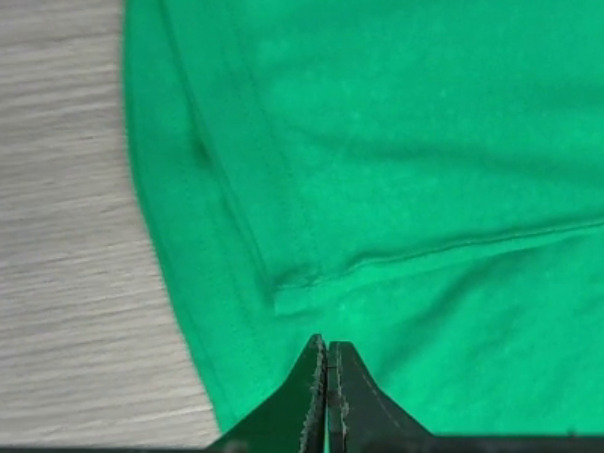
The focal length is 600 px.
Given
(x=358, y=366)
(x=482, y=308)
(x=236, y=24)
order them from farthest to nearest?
(x=482, y=308) → (x=236, y=24) → (x=358, y=366)

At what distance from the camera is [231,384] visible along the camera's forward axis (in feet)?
0.755

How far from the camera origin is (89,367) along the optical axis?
22.9 centimetres

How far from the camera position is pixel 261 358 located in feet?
0.748

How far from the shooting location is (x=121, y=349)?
228 millimetres

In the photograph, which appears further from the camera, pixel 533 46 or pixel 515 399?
pixel 515 399

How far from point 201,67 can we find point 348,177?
6.1 centimetres

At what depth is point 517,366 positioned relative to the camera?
237mm

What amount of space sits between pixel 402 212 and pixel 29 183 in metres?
0.132

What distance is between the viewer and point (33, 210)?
217 millimetres

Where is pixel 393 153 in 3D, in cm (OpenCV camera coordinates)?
(3.3, -2.6, 21.3)

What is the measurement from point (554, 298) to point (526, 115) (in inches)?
2.90

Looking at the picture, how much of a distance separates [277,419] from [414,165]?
141 millimetres

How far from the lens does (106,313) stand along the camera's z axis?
0.740ft

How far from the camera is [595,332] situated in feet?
0.773

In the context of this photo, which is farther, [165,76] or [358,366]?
[165,76]

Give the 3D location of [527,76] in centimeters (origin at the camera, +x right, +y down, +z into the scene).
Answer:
(8.1, -5.4, 21.2)

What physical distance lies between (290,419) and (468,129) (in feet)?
0.500

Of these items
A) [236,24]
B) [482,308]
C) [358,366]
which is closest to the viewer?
[358,366]

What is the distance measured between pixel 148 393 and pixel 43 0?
14.3 cm

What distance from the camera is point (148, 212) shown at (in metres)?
0.214

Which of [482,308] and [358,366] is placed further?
[482,308]

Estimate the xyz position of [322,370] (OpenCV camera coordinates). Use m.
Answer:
(0.004, 0.029, 0.117)
